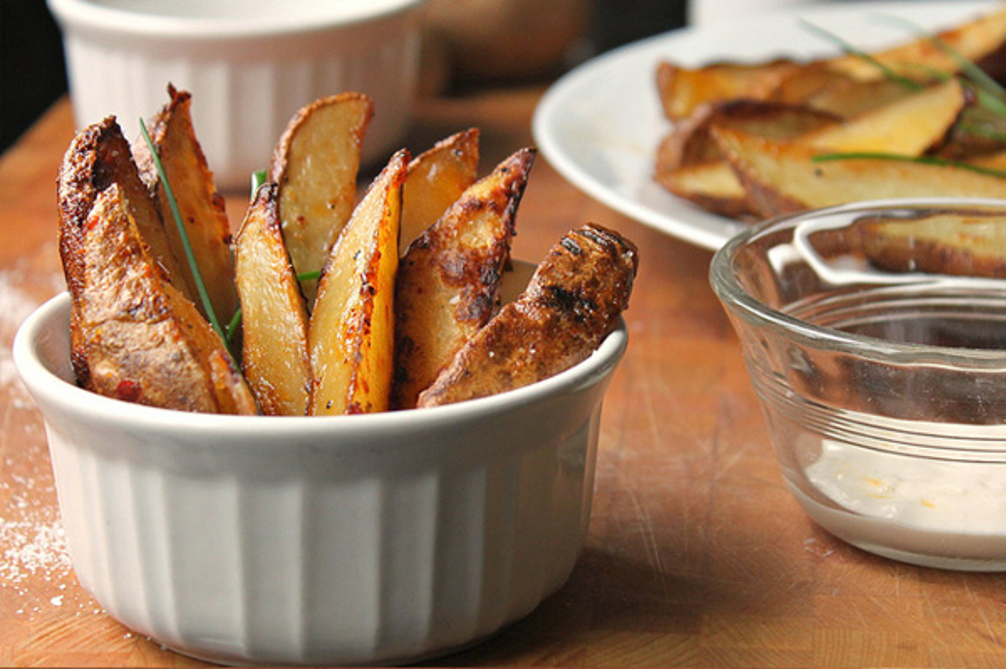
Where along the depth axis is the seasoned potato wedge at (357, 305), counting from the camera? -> 330 mm
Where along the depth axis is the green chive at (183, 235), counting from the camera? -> 350 mm
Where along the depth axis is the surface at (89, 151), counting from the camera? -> 338 mm
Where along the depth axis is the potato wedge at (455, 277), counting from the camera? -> 341 mm
